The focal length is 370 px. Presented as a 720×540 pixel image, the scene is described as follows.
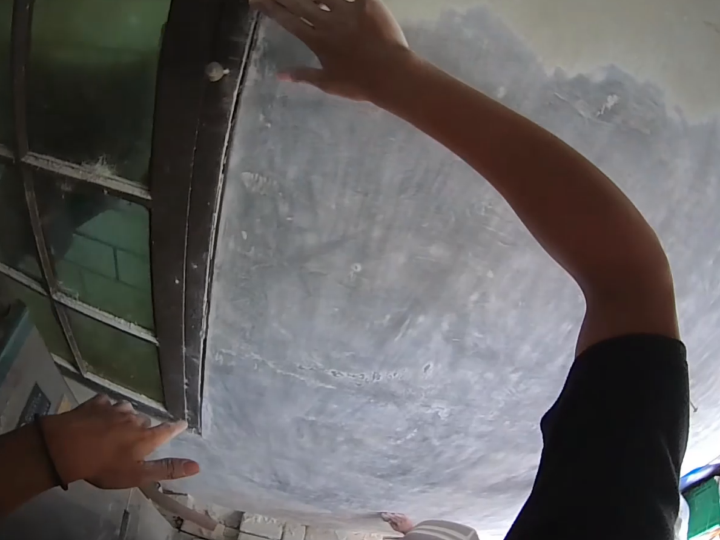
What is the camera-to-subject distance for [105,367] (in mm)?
834

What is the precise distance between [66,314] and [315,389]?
0.620m

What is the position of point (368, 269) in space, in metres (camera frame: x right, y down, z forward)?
(0.012, 0.000, 0.514)

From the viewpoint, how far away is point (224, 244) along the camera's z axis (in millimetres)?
504

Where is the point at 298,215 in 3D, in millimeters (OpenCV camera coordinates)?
(-77, -69, 466)

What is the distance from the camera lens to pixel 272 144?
1.340 ft

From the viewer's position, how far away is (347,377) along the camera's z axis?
679mm

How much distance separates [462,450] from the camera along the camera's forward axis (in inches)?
34.35

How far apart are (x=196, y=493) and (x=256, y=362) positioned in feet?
4.505

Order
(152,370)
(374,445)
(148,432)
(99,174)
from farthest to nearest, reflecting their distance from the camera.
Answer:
(374,445)
(152,370)
(99,174)
(148,432)

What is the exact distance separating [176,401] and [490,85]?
3.134 feet

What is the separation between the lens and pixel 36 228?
51.8 cm

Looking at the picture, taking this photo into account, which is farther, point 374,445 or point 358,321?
point 374,445

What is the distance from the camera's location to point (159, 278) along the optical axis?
0.568 metres

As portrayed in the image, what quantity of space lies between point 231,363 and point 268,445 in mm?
391

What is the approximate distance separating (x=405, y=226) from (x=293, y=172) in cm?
15.4

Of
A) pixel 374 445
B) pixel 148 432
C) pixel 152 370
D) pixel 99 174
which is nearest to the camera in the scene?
pixel 148 432

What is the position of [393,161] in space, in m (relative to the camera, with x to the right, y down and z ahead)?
(0.039, -0.123, 0.410)

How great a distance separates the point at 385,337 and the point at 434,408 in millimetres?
257

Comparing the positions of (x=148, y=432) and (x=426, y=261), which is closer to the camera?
(x=148, y=432)

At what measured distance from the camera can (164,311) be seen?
61.6 cm

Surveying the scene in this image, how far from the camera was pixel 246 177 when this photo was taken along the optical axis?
0.439 m
